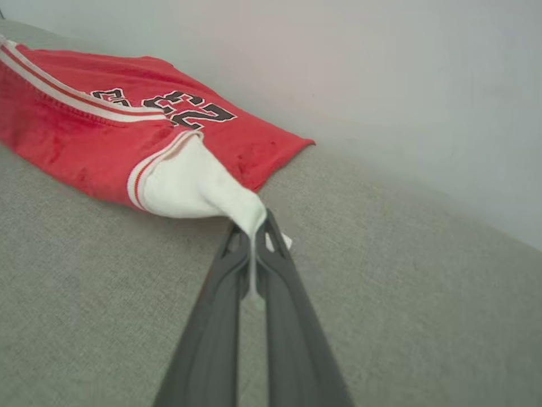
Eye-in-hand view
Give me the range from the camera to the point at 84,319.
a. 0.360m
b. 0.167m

b

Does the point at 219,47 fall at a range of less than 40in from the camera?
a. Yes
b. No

a

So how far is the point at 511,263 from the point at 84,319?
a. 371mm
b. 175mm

a

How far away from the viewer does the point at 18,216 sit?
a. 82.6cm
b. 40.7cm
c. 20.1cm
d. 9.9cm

c

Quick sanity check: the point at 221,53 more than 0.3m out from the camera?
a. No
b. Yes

b

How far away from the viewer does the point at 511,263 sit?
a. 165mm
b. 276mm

b

